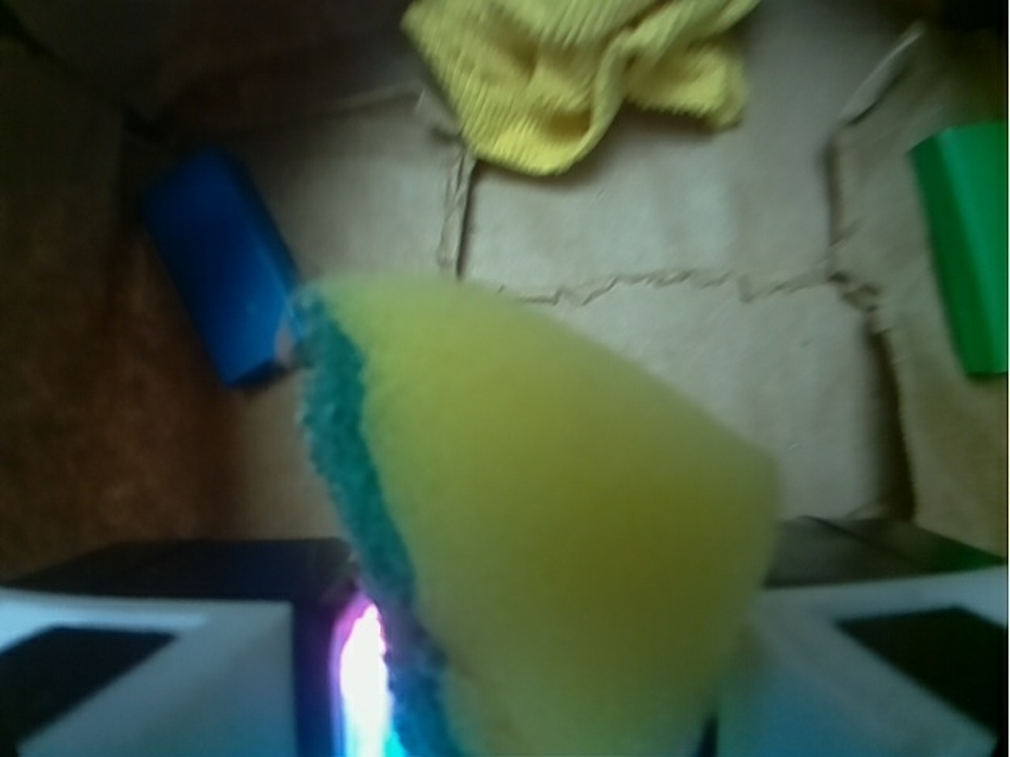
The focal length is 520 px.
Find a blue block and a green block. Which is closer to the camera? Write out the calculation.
Blue block: at (221, 284), depth ≈ 14.3 cm
Green block: at (961, 245), depth ≈ 12.0 cm
Depths: 12.0 < 14.3
Closer to the camera: green block
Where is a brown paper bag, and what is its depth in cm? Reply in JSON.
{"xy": [663, 238], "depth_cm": 14.2}
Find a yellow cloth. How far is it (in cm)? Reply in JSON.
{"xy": [584, 70], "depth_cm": 11.7}
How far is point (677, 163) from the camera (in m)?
0.141
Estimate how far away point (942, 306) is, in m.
0.130
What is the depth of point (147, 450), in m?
0.151
